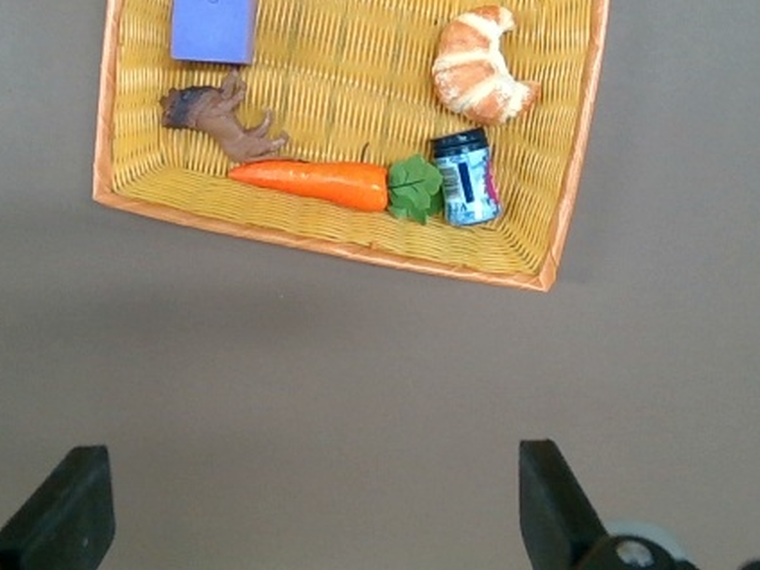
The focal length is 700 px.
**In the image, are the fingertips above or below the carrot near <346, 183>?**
Below

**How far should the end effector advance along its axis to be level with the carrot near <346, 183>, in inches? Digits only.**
17.4

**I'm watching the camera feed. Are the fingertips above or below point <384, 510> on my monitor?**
Above

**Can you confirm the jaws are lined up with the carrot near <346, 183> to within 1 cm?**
Nope

